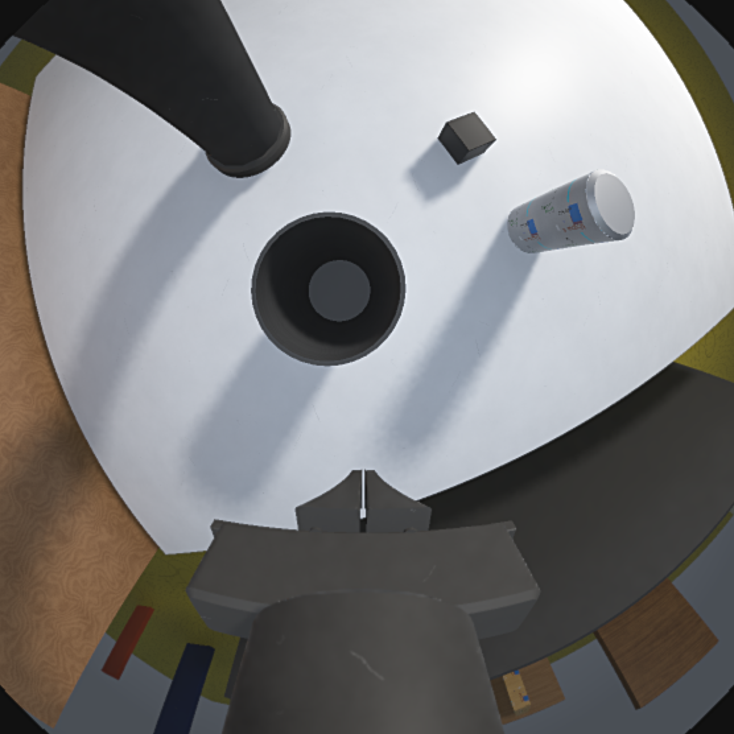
Is the cup seen at column 328, row 288 nearer than 48 centimetres to the camera or not?
[A] No [B] Yes
Answer:
[B]
What's nearer the camera in this picture, the cube seen at column 466, row 137 or the can seen at column 574, row 215?
[A] the cube [B] the can
Answer:
[B]
the camera and the point at column 159, row 464 less than 20 centimetres apart?
[A] Yes [B] No
Answer:
[B]
